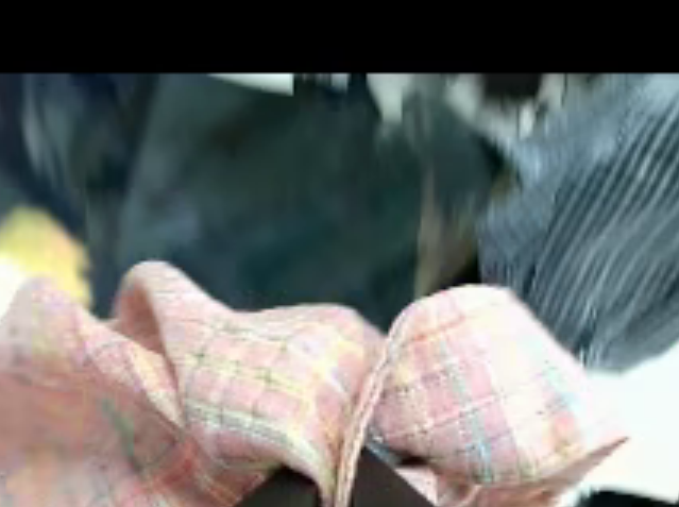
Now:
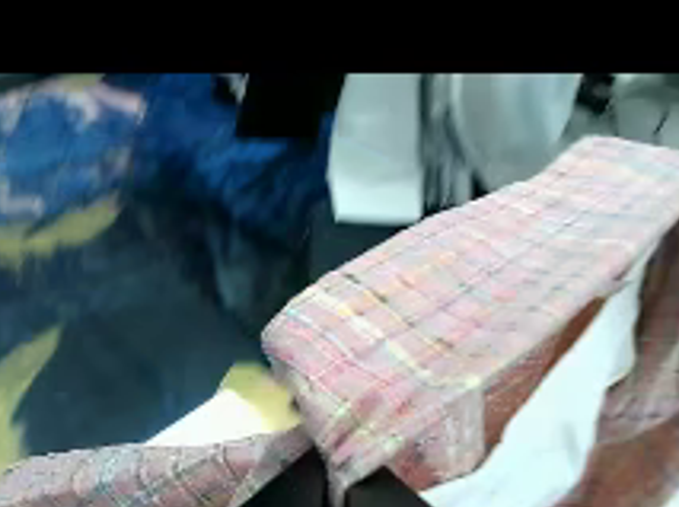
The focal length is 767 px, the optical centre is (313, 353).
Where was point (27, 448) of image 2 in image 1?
out of view
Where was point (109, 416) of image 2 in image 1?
out of view
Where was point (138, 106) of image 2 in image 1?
out of view
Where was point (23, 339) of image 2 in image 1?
out of view
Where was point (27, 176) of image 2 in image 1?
out of view
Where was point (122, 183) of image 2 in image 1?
out of view
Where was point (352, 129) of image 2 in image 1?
out of view
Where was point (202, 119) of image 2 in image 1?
out of view
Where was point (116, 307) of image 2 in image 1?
out of view
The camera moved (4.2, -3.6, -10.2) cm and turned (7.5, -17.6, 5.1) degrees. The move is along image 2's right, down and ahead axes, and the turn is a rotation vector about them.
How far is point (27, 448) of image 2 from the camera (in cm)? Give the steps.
Same point in image 1: out of view, so can't triangulate
Depth ≈ 67.4 cm
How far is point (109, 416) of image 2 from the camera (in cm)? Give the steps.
Same point in image 1: out of view, so can't triangulate
Depth ≈ 70.4 cm
